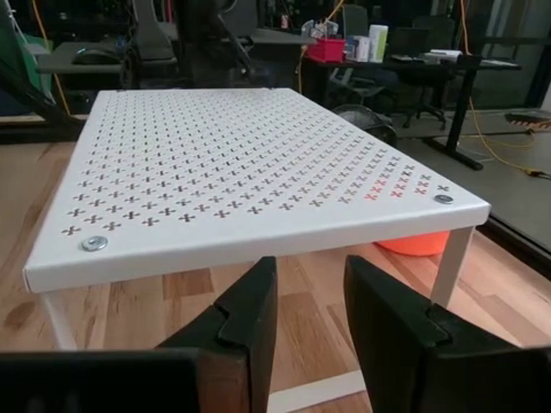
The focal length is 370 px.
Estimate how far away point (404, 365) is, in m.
0.066
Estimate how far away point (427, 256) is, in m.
0.389
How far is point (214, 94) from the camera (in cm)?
40.6
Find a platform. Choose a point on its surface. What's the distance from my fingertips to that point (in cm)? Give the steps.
Where the fingertips would meet: at (315, 271), depth: about 10.9 cm
Platform: at (250, 162), depth: about 23.5 cm
Forward = object depth - fingertip depth = 23.5 - 10.9 = 12.6 cm
Right of the fingertips: about -2.8 cm
Down from the fingertips: about -4.7 cm
Distance = sqrt(forward^2 + right^2 + down^2) = sqrt(12.6^2 + (-2.8)^2 + (-4.7)^2) = 13.7 cm
